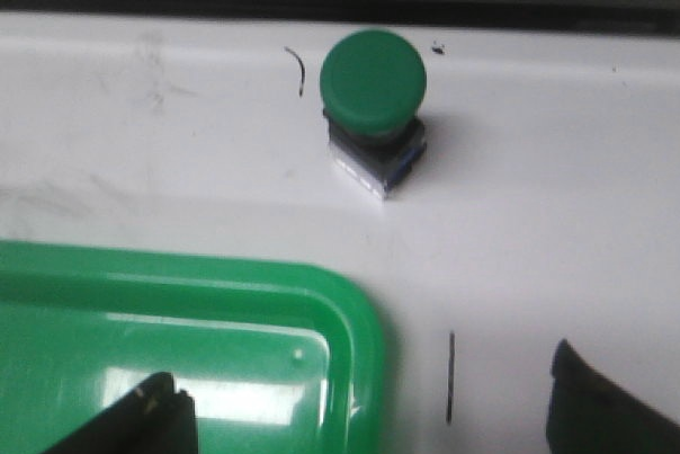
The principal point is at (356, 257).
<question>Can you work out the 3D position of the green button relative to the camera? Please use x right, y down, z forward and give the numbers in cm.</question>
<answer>0.6, -6.8, 20.2</answer>
